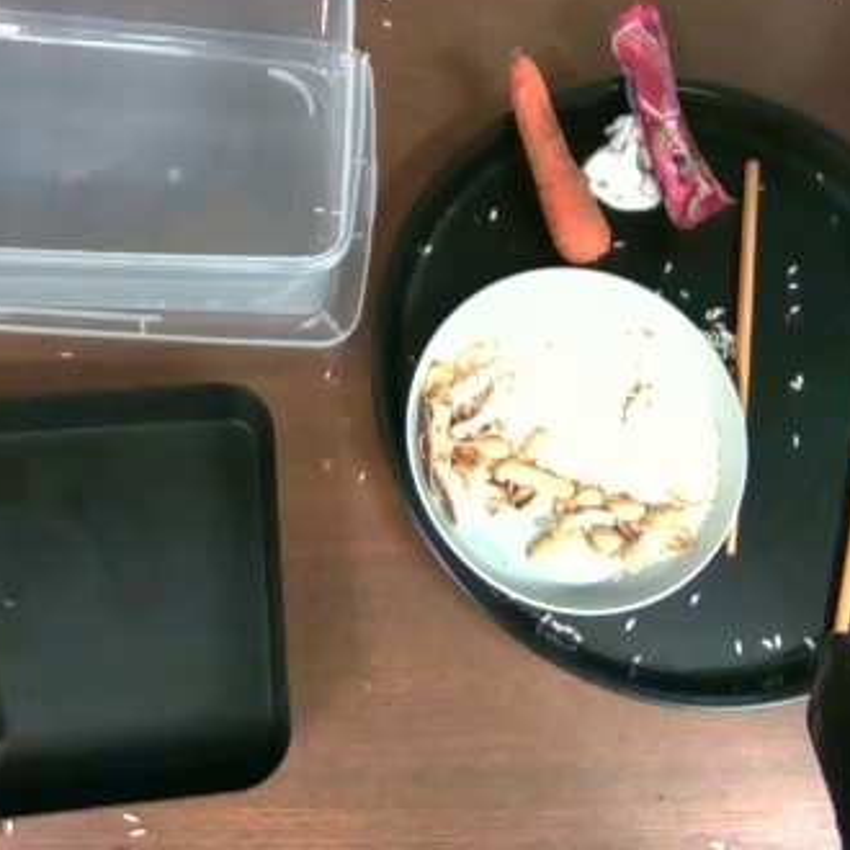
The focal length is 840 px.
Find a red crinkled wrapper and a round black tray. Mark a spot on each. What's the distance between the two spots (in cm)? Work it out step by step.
Red crinkled wrapper: at (696, 197), depth: about 48.5 cm
Round black tray: at (712, 647), depth: about 44.1 cm
Offset across the image: about 24.9 cm
Depth offset = 48.5 - 44.1 = 4.4 cm
Total distance = sqrt(offset across the image^2 + depth offset^2) = sqrt(24.9^2 + 4.4^2) = 25.3 cm
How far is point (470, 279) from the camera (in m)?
0.48
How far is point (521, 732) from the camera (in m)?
0.42
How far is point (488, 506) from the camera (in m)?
0.44
